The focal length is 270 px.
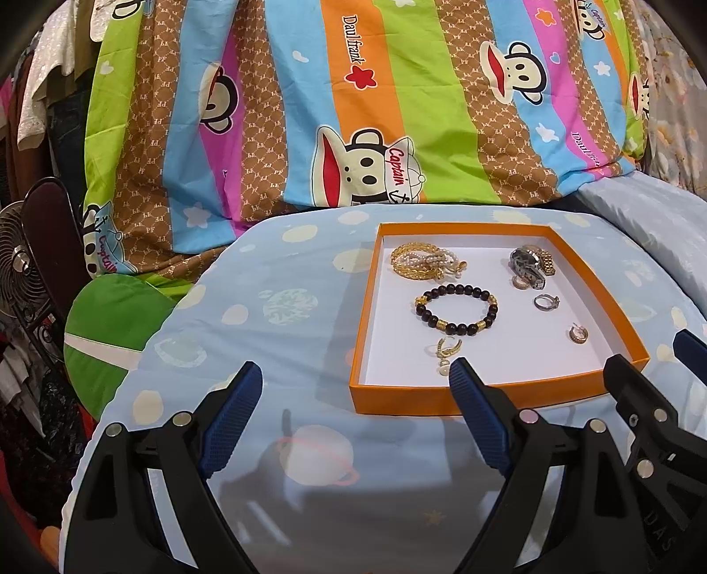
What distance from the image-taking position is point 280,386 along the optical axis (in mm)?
178

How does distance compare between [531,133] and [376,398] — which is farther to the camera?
[531,133]

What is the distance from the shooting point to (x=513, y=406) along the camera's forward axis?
0.239 ft

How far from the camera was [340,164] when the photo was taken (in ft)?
1.525

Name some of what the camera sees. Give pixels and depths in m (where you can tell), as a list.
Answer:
- gold hoop earring [578,334]
- striped quilt [354,111]: 0.455 m
- black bead bracelet [458,309]
- silver ring [546,303]
- small fan [20,265]
- pearl drop earring [446,351]: 0.180 m

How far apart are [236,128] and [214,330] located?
52.3cm

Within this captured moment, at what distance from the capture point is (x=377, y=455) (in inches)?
5.16

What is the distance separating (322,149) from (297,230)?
0.202 metres

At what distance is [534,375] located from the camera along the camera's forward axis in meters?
0.149

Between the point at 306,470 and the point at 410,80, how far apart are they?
65.2 cm

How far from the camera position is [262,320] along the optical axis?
9.31 inches

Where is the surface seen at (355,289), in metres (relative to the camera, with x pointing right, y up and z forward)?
(0.003, -0.003, 0.256)

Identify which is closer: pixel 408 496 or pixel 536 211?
pixel 408 496

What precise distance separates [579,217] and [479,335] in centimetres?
37.3

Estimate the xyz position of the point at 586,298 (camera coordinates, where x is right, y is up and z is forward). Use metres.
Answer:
(0.220, -0.011, 0.186)

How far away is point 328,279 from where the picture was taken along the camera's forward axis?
27.6 centimetres

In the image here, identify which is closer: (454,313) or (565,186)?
(454,313)

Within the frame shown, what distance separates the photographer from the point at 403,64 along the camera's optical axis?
1.448ft
